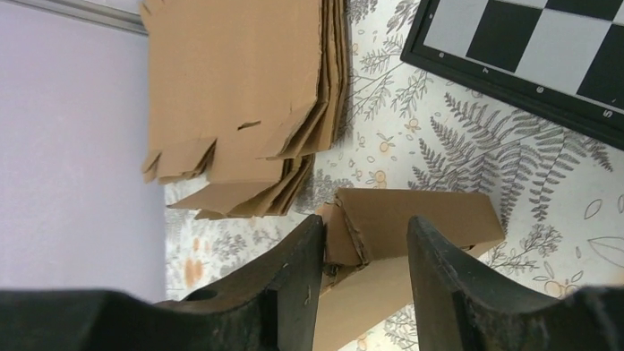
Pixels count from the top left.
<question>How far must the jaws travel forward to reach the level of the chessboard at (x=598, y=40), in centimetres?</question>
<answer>approx. 8.4 cm</answer>
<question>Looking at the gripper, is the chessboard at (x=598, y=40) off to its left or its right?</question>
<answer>right</answer>
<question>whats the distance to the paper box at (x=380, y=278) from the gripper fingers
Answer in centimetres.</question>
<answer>approx. 3.0 cm</answer>
